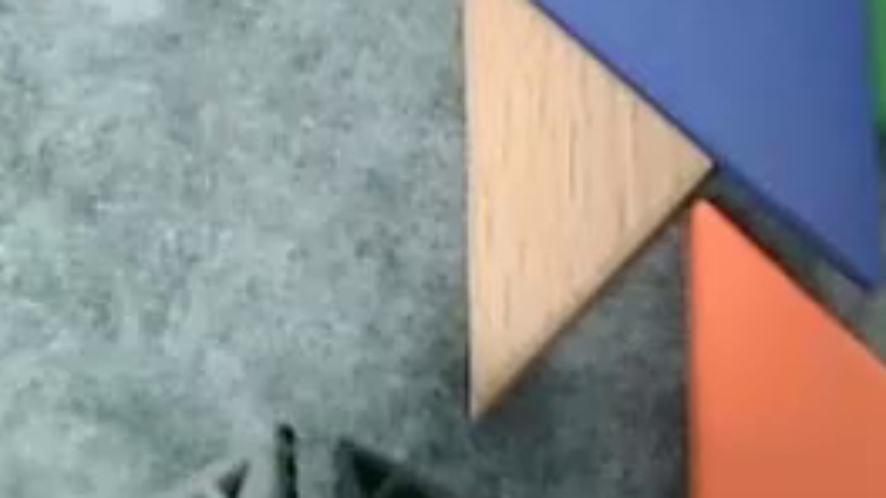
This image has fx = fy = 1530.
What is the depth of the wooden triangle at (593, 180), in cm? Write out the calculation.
Physical size: about 2.1 cm
Edges: (465, 183), (704, 178)
Size in the image = sqrt((704 - 465)^2 + (183 - 178)^2) = 239 px
Depth = focal length * physical size / size in the image = 1530 * 2.1 / 239 = 13.4 cm
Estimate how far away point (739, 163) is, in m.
0.135
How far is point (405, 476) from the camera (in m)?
0.121
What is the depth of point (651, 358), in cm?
14.3
